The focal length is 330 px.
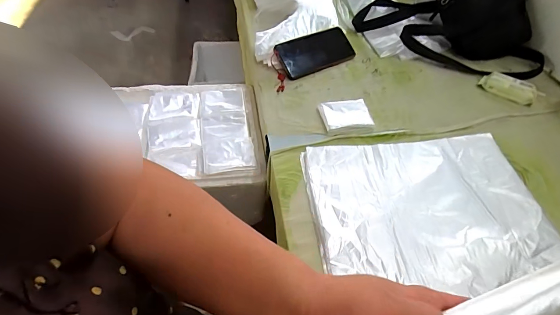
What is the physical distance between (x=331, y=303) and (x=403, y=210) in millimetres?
240

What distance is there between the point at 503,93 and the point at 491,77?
0.039 metres

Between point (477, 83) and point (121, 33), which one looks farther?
point (121, 33)

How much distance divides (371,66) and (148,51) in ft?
4.743

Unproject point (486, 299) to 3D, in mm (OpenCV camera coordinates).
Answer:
(167, 115, 268)

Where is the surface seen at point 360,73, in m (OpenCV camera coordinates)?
(0.161, -0.166, 0.657)

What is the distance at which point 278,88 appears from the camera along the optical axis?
625 mm

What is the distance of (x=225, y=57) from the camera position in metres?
1.484

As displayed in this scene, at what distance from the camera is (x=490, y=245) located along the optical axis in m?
0.411

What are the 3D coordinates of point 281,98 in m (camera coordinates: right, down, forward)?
(0.003, -0.111, 0.614)

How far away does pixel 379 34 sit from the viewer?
28.39 inches

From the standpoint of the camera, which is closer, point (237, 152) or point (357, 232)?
point (357, 232)

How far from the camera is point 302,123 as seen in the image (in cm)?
56.1

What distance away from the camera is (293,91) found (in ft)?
2.043

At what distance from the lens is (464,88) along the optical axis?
62.4cm

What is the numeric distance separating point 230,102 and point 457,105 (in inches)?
16.36

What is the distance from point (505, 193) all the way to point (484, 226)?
2.94 inches

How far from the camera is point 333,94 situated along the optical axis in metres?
0.606

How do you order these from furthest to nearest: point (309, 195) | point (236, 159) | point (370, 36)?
1. point (370, 36)
2. point (236, 159)
3. point (309, 195)

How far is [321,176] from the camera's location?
0.482 m

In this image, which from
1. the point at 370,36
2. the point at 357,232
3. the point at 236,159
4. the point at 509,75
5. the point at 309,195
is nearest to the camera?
the point at 357,232

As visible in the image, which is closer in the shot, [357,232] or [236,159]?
[357,232]

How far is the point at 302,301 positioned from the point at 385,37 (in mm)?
626
